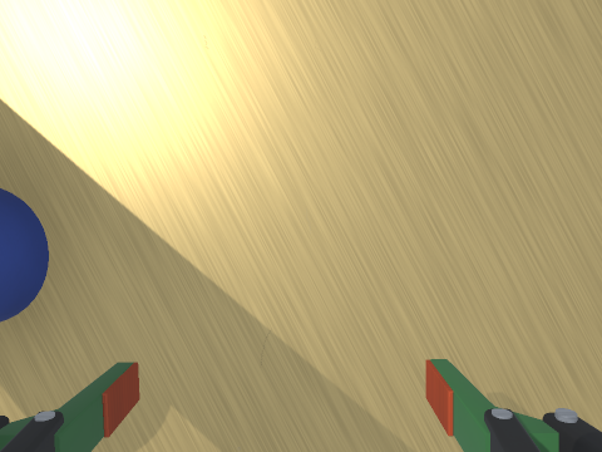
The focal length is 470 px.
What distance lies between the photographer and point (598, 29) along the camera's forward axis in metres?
0.214

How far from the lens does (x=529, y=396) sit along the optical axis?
0.220 meters

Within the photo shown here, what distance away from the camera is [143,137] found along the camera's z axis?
222 millimetres

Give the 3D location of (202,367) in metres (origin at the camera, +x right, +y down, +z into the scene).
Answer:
(-0.048, 0.068, 0.224)

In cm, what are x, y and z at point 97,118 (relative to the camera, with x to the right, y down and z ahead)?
(-9.8, -5.2, 22.3)

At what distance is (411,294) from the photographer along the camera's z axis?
0.723 ft

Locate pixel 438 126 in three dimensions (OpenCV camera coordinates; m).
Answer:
(0.064, -0.046, 0.218)

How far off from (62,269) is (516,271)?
0.217 meters

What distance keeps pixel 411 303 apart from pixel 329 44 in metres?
0.127

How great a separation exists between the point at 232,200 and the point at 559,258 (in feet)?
0.508

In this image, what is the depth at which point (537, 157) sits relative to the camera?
0.217 metres

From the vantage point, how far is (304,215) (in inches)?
8.69

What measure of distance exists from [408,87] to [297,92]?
0.169 ft

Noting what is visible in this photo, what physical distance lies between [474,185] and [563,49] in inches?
2.88

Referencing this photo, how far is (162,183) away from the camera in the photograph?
0.222m

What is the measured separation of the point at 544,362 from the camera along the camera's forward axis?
0.219 m

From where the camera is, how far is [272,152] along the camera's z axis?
22.0 centimetres
